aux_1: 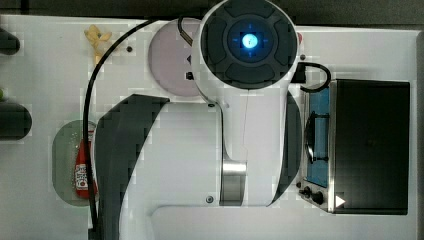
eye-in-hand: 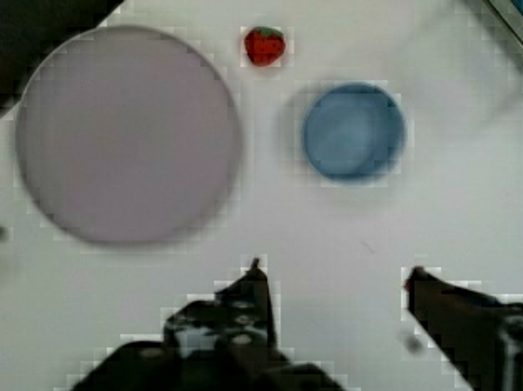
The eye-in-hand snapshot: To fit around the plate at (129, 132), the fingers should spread 24.9 cm.
